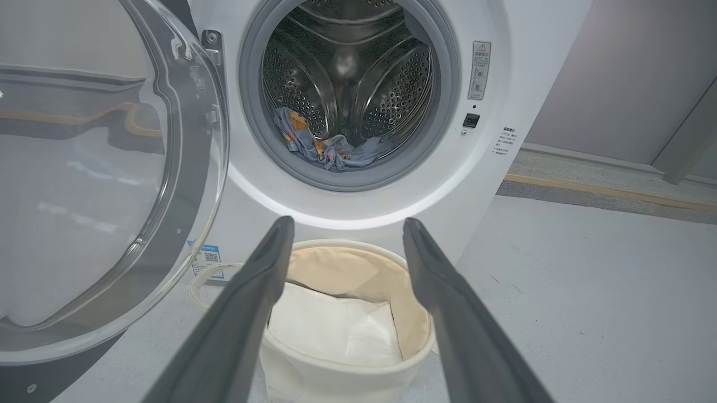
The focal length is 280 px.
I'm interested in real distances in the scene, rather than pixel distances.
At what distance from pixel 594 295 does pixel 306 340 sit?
91.9 centimetres

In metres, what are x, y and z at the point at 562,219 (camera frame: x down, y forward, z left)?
(0.113, 1.196, -0.916)

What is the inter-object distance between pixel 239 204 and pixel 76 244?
0.264 meters

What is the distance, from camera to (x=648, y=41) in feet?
3.941

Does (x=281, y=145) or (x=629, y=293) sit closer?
(x=281, y=145)

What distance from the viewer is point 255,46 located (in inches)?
14.99

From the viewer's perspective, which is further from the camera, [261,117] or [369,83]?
[369,83]

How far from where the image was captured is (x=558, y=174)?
133.2 centimetres

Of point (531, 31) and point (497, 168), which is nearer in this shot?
point (531, 31)

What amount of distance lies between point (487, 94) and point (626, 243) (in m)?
1.217

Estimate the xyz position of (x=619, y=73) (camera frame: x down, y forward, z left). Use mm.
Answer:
(-604, 1296, -1311)

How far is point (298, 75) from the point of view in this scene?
0.703 meters

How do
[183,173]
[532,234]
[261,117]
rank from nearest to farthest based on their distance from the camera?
[183,173] < [261,117] < [532,234]

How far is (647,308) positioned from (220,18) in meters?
1.338

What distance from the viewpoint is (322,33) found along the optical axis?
0.654m

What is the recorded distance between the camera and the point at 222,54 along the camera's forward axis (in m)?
0.381

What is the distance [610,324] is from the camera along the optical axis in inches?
29.49

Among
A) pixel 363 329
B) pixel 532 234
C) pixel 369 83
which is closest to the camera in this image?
pixel 363 329

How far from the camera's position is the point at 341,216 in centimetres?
55.3

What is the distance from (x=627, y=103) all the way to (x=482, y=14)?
64.50 inches

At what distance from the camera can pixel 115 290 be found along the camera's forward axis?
10.64 inches

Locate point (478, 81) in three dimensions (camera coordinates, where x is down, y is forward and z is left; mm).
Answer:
(-173, 416, -187)

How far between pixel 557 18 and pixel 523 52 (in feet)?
0.187
